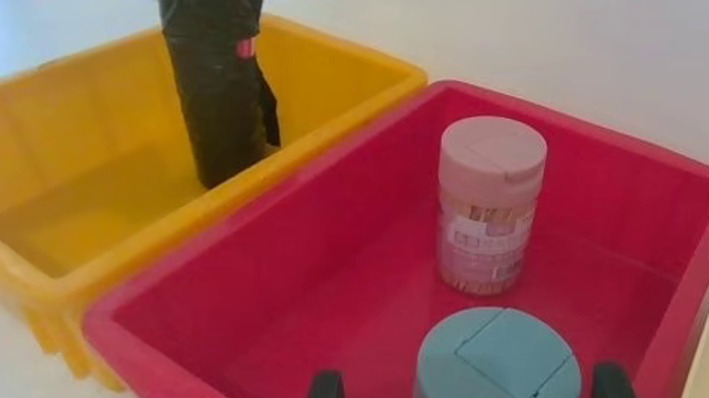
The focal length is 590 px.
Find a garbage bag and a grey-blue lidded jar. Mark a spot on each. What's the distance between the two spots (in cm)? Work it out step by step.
Garbage bag: at (209, 30), depth: about 29.5 cm
Grey-blue lidded jar: at (497, 382), depth: about 17.1 cm
Offset in the image plane: about 20.1 cm
Depth offset = 29.5 - 17.1 = 12.4 cm
Straight-line distance = sqrt(offset in the image plane^2 + depth offset^2) = sqrt(20.1^2 + 12.4^2) = 23.6 cm
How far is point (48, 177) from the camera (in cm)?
34.7
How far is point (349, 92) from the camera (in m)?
0.38
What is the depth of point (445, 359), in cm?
17.7
